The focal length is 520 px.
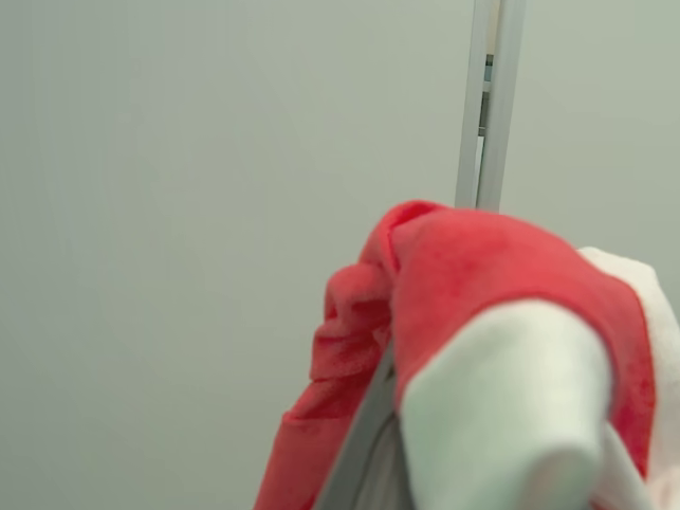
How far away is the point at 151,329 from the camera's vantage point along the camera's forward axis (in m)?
0.715

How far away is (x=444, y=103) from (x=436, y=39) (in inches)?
3.47

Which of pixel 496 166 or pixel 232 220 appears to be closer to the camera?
pixel 232 220

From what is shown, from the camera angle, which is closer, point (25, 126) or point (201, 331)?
point (25, 126)

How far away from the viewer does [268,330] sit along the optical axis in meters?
0.761

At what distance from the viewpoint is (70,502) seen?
2.403ft

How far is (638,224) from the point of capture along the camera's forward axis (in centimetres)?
92.6

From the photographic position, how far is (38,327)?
2.218ft

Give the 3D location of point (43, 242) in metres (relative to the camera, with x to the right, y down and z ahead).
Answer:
(-0.336, -0.013, 0.658)

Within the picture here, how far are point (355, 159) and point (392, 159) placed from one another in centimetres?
5.7

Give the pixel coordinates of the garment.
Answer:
[499, 334]

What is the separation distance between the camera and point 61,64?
2.049ft

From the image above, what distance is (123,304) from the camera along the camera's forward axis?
2.291 ft

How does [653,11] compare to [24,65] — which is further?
[653,11]

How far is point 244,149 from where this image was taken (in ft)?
2.295

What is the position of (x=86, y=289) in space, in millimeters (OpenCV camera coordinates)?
(-302, 42, 682)

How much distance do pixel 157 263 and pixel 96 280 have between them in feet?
0.228

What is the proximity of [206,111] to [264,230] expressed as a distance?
16.3cm
